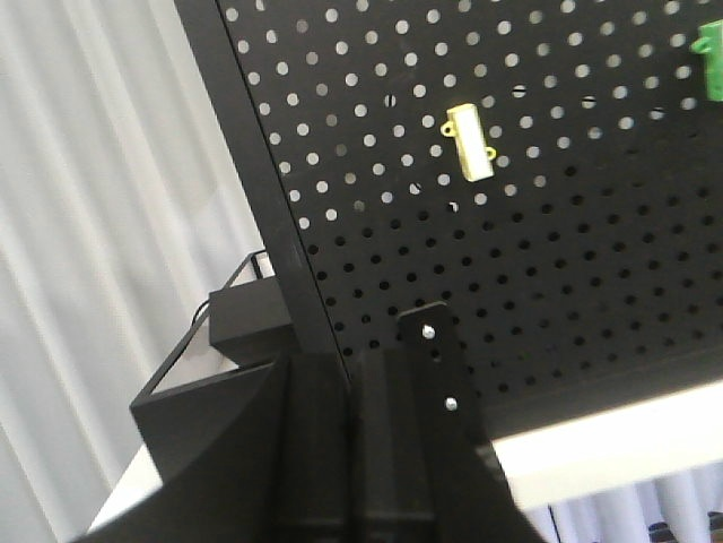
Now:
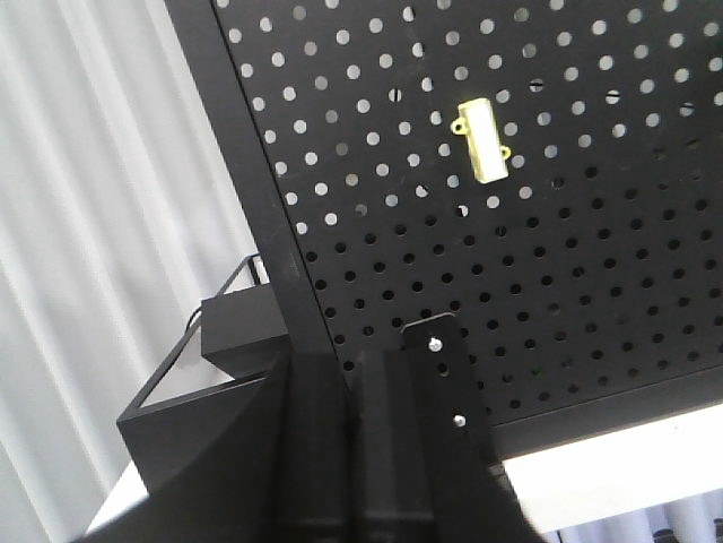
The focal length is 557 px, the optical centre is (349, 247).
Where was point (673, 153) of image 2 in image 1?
[646, 153]
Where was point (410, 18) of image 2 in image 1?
[403, 31]
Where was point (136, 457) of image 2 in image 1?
[148, 441]
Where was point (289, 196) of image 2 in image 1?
[293, 193]
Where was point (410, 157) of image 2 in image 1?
[404, 158]
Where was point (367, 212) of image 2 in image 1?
[365, 208]
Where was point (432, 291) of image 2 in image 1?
[425, 281]
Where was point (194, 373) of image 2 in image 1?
[202, 363]
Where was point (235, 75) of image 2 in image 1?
[243, 82]
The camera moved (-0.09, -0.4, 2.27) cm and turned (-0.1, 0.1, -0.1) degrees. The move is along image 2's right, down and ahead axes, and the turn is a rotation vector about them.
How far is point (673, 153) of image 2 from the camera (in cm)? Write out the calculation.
Match in image 1: (646, 153)
Lens distortion: small
Corrected for the turn = (646, 153) rotated by (0.1, -0.1, 0.1) degrees = (645, 153)
Shift in x = 645 − 673 = -28 px
Pixels from centre = 645 − 349 = 296 px
Depth = (focal length × move right − pixels from centre × move ahead) ÷ shift = (557 × (-0.09) − 296 × 2.27) ÷ (-28) = (-50.13 − 671.92) ÷ (-28) = -722.05 ÷ (-28) = 25.8 cm
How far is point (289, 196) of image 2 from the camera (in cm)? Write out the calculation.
Match in image 1: (293, 193)
Lens distortion: small
Corrected for the turn = (293, 193) rotated by (0.1, -0.1, 0.1) degrees = (292, 192)
Shift in y = 192 − 196 = -4 px, too small to triangulate
Estimated depth ≈ 27.6 cm
